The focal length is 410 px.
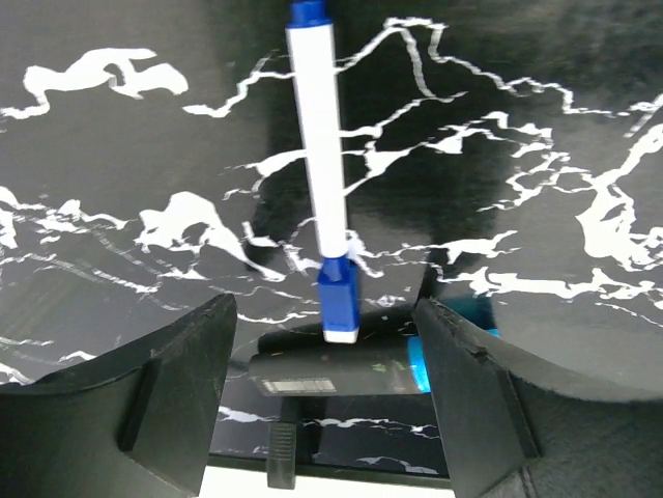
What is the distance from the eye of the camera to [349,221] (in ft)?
0.442

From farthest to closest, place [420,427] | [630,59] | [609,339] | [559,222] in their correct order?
1. [420,427]
2. [609,339]
3. [559,222]
4. [630,59]

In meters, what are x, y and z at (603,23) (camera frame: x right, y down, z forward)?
(0.061, -0.052, 0.091)

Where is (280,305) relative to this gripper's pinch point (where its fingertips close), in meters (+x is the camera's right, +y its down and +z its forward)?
(-0.020, 0.002, 0.015)

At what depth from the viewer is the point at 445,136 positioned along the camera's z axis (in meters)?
0.112

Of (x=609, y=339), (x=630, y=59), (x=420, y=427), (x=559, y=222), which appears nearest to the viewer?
(x=630, y=59)

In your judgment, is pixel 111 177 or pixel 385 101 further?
pixel 111 177

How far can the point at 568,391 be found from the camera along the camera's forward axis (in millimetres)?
67

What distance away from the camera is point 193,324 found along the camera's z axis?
109mm

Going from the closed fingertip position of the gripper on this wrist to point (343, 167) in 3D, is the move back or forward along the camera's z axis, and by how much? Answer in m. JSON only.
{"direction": "back", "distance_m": 0.026}

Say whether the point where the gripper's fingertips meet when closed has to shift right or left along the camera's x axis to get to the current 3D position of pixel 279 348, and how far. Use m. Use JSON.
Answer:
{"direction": "left", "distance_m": 0.022}

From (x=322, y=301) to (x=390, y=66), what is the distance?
0.081m

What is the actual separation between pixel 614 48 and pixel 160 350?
0.125m

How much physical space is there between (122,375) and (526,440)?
0.072m

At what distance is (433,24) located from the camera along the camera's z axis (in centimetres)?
9.6

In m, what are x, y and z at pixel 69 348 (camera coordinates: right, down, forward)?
(-0.140, 0.051, 0.213)

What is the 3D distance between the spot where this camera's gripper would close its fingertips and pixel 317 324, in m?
0.022

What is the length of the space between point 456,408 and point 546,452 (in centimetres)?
4.4

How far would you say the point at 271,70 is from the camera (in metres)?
0.109

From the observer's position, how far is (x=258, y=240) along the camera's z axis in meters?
0.146

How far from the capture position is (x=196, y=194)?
138 mm

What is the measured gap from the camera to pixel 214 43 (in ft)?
0.352

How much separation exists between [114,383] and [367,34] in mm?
95

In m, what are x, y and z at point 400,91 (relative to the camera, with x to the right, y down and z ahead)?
(0.018, -0.043, 0.107)

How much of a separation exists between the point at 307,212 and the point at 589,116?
8.4 centimetres

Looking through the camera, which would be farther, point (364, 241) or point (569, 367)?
point (569, 367)

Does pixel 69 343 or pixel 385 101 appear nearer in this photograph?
pixel 385 101
